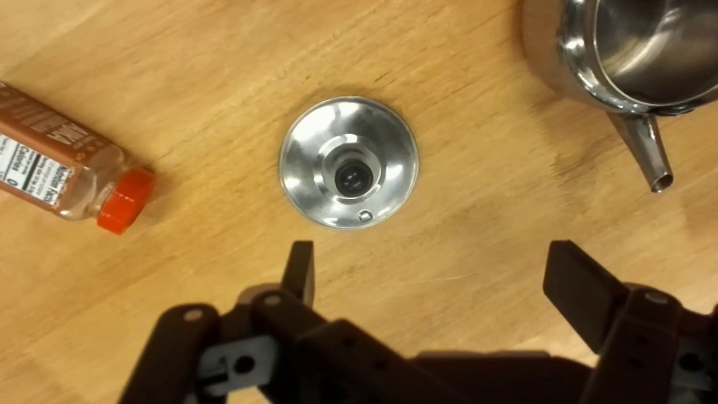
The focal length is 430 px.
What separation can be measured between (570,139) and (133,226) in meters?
0.318

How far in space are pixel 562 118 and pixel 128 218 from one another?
0.294m

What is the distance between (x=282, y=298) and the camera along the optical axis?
113 mm

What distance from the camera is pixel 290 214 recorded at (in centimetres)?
31.7

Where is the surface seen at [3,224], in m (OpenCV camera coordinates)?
(-0.243, 0.016, 0.297)

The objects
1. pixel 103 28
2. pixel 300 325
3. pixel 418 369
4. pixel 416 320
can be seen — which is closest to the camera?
pixel 418 369

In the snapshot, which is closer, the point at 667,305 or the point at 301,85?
the point at 667,305

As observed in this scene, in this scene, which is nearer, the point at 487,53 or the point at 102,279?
the point at 487,53

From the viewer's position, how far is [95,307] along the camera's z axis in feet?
1.085

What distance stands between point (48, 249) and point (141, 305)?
0.246 feet

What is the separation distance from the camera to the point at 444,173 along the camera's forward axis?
316mm

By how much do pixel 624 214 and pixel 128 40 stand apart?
1.225 feet

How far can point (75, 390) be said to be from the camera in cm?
36.0

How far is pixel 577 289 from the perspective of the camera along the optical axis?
141 mm

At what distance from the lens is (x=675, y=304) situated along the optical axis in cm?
11.4

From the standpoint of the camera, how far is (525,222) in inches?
13.38

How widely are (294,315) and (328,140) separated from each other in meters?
0.192

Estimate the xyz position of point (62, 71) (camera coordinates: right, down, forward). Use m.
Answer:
(-0.179, -0.079, 0.263)

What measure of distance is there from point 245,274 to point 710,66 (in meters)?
0.323

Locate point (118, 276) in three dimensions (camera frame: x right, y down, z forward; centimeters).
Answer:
(-17.9, 5.6, 32.2)

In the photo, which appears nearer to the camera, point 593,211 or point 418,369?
point 418,369

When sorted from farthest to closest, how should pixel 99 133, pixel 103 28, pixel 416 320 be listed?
1. pixel 416 320
2. pixel 99 133
3. pixel 103 28

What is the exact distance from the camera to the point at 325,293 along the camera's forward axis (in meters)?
0.348
